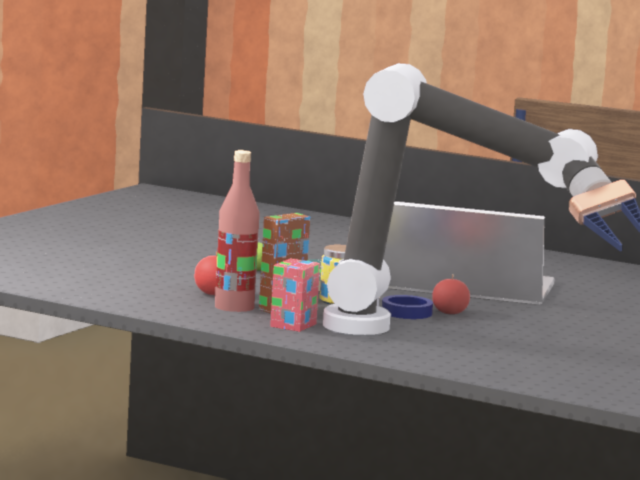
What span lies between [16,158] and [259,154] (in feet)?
7.419

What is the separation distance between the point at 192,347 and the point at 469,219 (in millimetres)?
1291

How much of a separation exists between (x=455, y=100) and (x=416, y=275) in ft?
1.712

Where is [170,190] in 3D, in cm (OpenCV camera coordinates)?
(-35.6, -11.8, 565.7)

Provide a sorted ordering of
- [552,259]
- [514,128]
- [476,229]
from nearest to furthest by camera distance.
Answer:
[514,128]
[476,229]
[552,259]

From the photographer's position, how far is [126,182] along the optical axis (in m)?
7.830

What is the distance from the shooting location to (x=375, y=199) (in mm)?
4337

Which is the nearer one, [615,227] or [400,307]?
[400,307]

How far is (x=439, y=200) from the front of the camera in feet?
17.544

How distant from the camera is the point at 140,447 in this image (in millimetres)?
5848

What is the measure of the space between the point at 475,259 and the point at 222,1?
3322mm

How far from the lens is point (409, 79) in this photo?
4270 mm

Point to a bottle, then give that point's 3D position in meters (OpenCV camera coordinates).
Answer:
[238, 242], at (-0.154, 0.005, 4.474)

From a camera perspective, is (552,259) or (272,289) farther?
(552,259)

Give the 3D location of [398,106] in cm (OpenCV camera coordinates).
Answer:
(14.1, -24.1, 427.6)

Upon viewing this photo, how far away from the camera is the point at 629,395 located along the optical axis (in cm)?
407.7

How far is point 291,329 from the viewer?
4.384 metres

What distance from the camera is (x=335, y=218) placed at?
5.443m
